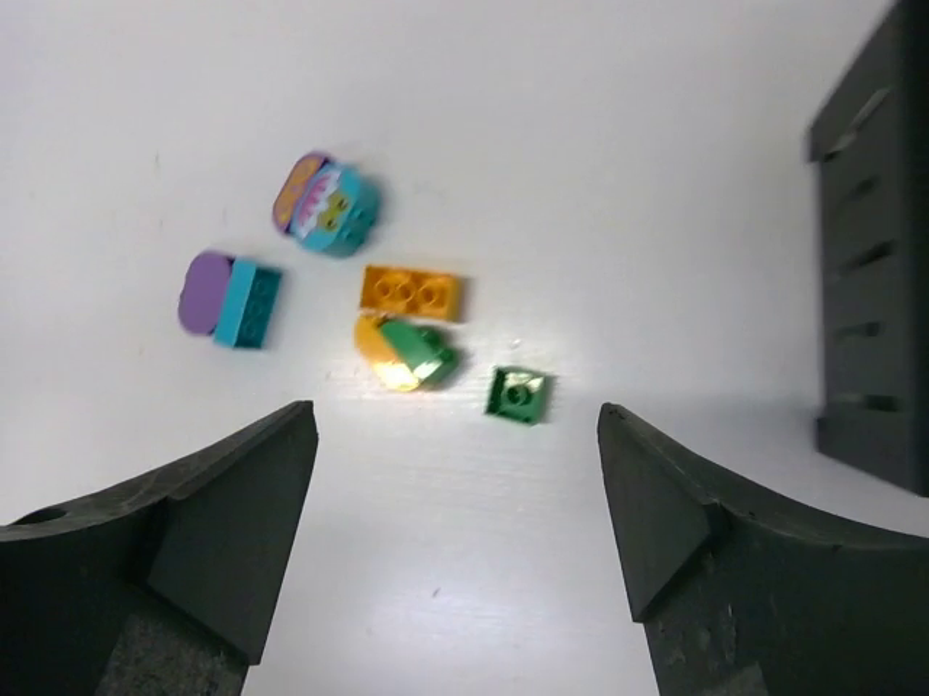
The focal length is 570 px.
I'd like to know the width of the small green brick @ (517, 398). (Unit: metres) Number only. 0.036
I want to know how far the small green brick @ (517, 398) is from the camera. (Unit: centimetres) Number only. 35.5
